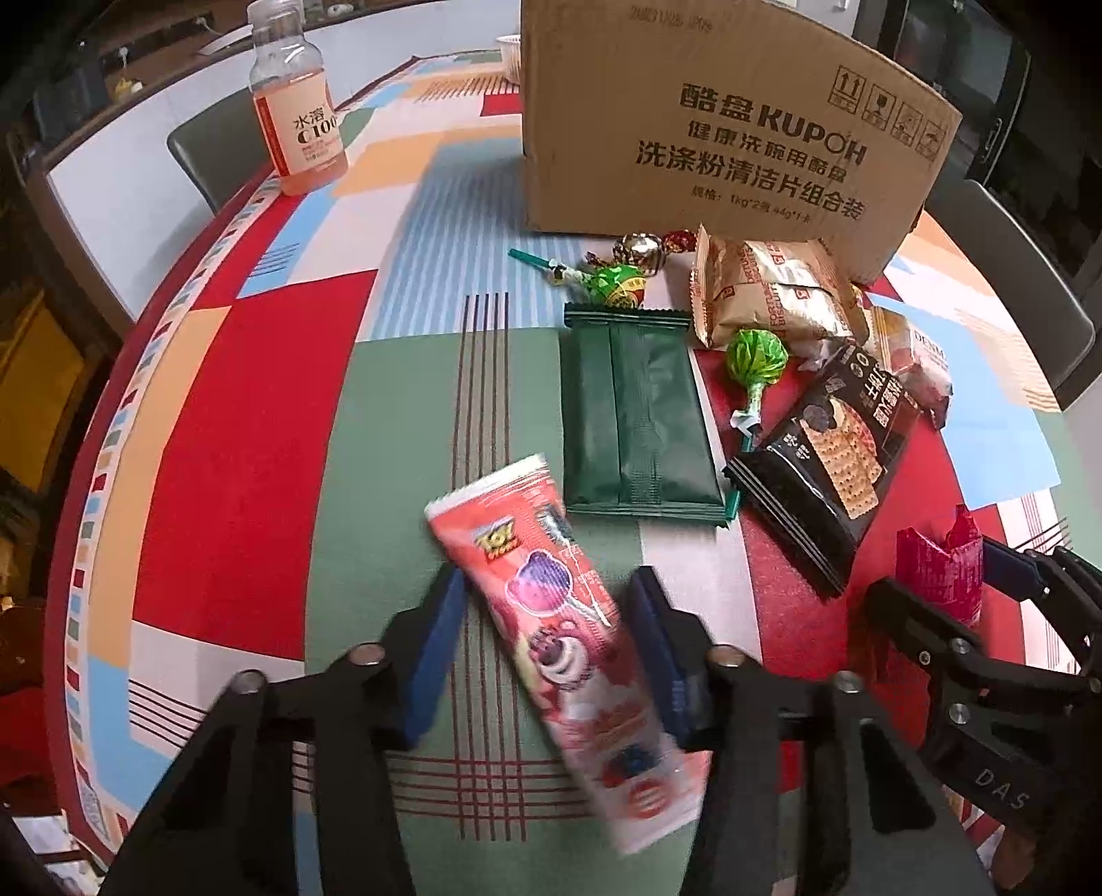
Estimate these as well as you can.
The green packet at (637, 455) is roughly 50mm across.
Relative to the camera, the bottle sits at a depth of 229mm.
Between the green packet at (637, 455) and the long pink Lotso lollipop packet at (503, 527), the distance is 49mm.
